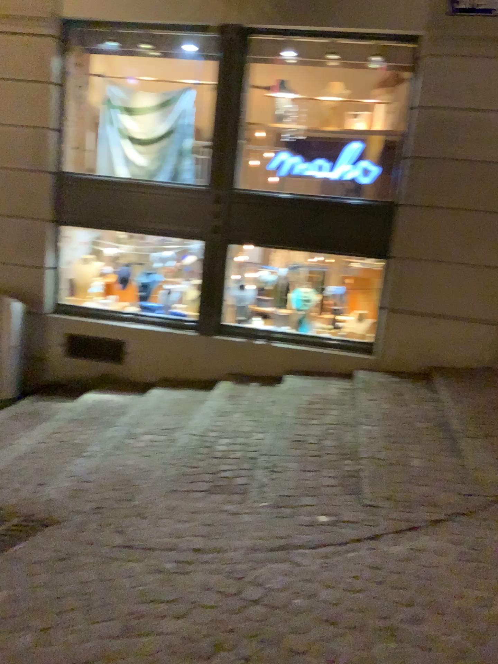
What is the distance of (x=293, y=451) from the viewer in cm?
362

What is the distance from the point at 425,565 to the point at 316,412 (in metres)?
1.99

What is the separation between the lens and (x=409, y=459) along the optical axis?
3.38 meters

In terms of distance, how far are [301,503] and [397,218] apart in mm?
2985

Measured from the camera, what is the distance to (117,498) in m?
3.11

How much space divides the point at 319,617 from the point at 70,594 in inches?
39.5

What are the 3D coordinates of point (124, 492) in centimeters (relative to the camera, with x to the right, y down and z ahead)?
(-71, 96, 317)

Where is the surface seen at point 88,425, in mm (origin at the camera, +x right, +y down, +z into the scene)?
(-1264, 796, 4363)

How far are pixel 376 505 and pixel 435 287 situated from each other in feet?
8.64

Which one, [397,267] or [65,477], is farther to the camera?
[397,267]

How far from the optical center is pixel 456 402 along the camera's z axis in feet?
13.9

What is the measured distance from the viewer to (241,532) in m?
2.70

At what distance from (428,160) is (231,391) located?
2.69 metres

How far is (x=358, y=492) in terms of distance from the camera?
3.02 metres

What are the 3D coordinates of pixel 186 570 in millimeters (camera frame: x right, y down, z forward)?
(-265, 1065, 2391)

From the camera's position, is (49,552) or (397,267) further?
(397,267)

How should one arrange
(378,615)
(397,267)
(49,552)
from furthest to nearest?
1. (397,267)
2. (49,552)
3. (378,615)

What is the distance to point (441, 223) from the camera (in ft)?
16.0

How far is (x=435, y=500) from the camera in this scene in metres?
2.90

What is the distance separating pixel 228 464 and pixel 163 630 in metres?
1.53

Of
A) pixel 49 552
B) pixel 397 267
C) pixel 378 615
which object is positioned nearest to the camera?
pixel 378 615

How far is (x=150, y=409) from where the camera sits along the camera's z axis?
4.66 metres
